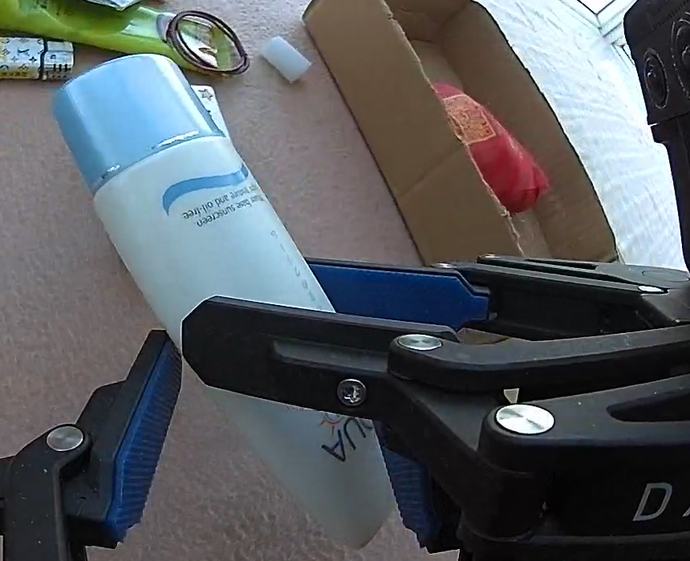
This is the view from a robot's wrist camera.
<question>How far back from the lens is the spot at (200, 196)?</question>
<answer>4.5 in.</answer>
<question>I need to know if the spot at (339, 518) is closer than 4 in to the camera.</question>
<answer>No.</answer>
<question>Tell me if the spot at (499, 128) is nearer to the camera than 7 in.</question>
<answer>No.</answer>
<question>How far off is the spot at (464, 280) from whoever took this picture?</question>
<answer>5.8 in.</answer>
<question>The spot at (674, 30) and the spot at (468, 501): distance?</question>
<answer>4.7 in.</answer>
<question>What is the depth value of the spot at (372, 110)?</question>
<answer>11.7 in.</answer>
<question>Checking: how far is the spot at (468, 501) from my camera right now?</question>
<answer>2.5 in.</answer>
